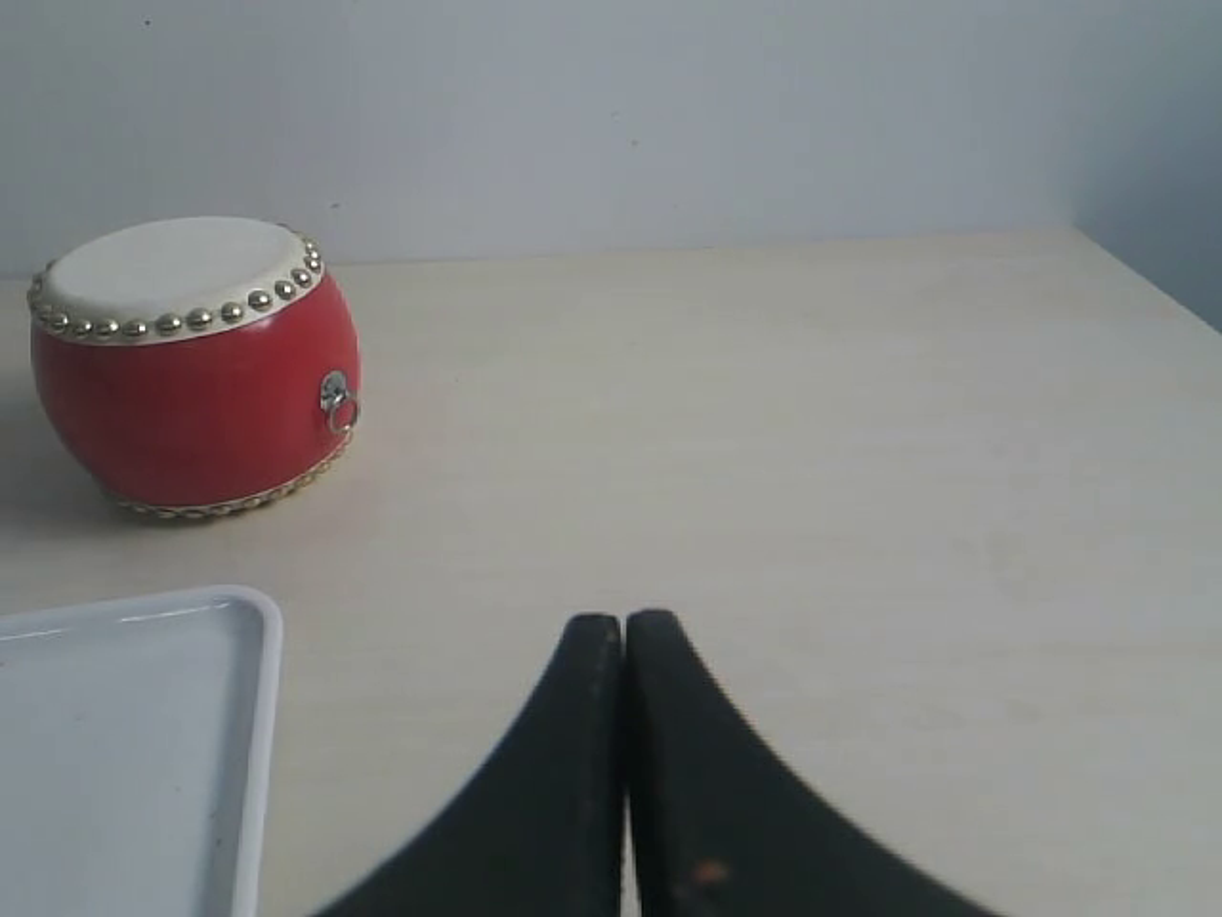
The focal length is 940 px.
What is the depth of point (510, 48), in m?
0.610
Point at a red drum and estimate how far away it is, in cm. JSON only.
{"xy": [193, 373], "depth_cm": 38.6}
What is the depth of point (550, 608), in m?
0.384
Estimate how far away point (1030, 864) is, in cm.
29.1
